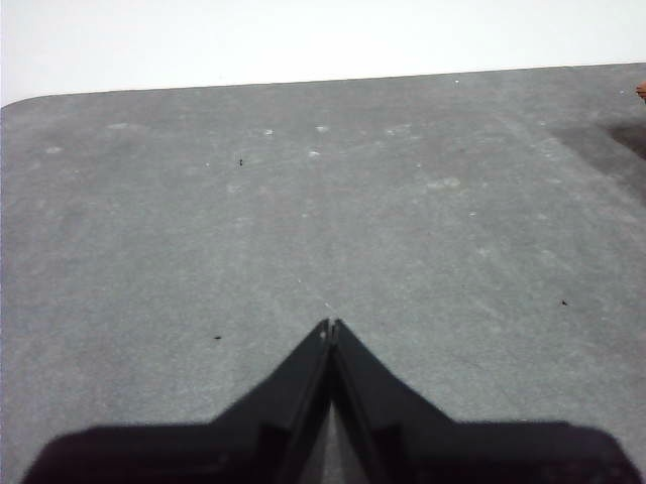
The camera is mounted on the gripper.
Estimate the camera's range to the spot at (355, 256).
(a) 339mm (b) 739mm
a

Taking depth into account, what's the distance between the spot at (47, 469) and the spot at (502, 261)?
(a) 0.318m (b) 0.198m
a

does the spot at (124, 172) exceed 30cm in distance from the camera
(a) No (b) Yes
b

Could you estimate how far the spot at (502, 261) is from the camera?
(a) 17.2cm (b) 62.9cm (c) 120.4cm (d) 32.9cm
d

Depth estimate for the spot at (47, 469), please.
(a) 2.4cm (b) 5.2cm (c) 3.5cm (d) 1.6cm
b

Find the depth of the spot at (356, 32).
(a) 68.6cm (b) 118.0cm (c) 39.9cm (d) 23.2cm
a

